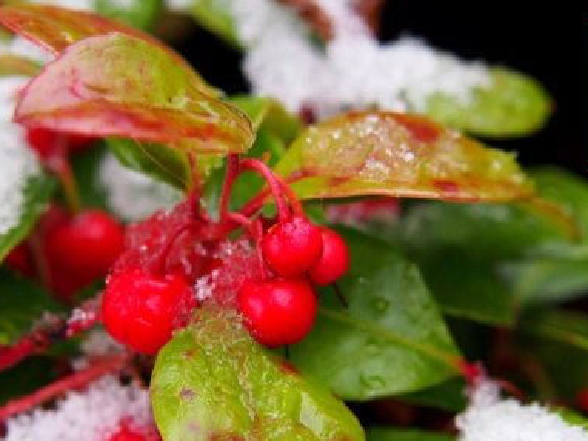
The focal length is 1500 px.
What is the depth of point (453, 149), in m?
0.163
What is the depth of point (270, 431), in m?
0.148
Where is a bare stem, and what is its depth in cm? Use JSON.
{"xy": [34, 397], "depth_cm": 17.0}
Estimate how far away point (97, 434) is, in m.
0.170
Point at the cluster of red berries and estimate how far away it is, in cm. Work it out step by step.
Pixel: (256, 295)
Edge pixels: (105, 320), (348, 261)
Apparent size = sqrt((348 - 105)^2 + (320 - 261)^2) = 250 px
Actual size: about 2.6 cm
Distance = focal length * actual size / apparent size = 1500 * 2.6 / 250 = 15.6 cm
